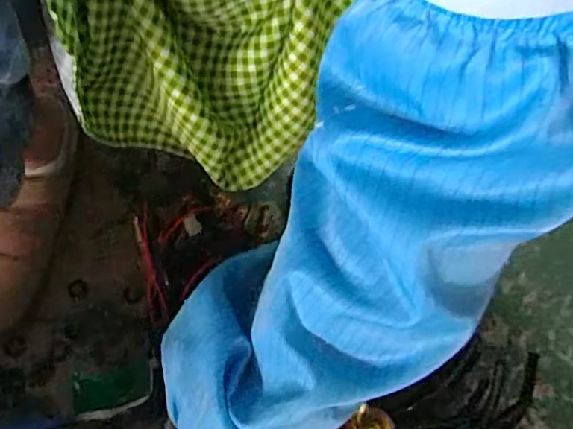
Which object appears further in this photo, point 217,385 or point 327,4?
point 327,4

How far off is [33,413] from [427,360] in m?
0.365

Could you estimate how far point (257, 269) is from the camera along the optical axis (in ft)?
0.980

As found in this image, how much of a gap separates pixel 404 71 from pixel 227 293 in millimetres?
143

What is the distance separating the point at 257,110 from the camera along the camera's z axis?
1.410 ft

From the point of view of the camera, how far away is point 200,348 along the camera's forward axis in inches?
10.52

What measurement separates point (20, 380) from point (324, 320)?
35.7cm

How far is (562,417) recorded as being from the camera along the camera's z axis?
1.817ft

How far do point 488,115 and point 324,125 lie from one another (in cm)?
5.9

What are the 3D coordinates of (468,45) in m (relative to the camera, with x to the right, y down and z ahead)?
(0.055, -0.053, 0.191)

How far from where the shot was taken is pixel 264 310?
0.868 feet

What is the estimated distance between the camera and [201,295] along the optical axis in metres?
0.285

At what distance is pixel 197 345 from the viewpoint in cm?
26.8

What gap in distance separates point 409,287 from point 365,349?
0.042m

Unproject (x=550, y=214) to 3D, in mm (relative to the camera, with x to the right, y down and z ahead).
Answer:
(92, 0, 221)

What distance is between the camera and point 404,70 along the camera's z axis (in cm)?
20.4

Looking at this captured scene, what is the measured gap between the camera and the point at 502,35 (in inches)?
7.33

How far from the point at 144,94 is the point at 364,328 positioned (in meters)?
0.264

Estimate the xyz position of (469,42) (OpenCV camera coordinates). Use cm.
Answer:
(5.6, -5.4, 19.1)
